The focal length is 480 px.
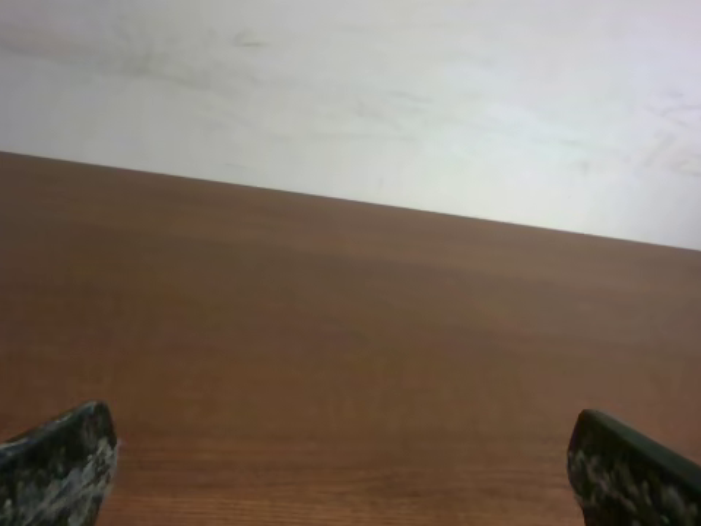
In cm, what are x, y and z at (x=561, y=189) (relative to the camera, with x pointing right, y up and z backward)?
(29.1, 10.2, -65.1)

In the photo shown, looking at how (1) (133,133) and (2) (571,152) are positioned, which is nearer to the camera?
(1) (133,133)

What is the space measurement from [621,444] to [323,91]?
0.544 metres

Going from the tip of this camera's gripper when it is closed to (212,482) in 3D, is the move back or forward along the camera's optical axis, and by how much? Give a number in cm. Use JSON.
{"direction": "forward", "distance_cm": 16.7}

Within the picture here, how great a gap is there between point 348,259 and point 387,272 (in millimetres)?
44

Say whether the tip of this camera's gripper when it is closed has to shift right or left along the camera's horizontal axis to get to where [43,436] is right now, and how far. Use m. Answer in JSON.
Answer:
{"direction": "left", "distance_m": 0.049}

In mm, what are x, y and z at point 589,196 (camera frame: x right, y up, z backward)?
(334, 93, -659)

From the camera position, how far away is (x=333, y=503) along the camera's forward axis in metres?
0.265

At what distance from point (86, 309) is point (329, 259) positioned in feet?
0.744

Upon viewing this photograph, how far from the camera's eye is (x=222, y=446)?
0.928 ft

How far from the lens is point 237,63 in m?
0.541

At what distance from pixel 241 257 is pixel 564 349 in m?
0.317

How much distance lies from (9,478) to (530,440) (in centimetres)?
33.3

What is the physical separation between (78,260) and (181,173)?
0.222 meters

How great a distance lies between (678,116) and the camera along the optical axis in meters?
0.608

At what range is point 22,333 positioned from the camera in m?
0.330

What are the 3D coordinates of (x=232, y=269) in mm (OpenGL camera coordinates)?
(-110, -6, -446)

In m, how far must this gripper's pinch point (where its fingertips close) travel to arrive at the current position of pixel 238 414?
0.232

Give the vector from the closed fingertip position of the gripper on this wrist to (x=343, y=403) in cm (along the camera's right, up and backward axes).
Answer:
(-0.4, -6.4, -23.5)

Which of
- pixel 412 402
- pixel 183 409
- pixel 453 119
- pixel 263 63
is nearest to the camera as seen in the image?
pixel 183 409

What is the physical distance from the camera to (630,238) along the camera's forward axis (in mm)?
702

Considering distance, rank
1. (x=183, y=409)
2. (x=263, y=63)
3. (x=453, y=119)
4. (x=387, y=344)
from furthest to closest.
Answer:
(x=453, y=119) → (x=263, y=63) → (x=387, y=344) → (x=183, y=409)

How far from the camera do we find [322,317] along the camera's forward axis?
409 millimetres

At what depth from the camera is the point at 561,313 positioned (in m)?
0.487

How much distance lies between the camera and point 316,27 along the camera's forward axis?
527 millimetres

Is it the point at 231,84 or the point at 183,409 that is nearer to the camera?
the point at 183,409

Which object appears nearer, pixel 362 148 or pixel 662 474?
pixel 662 474
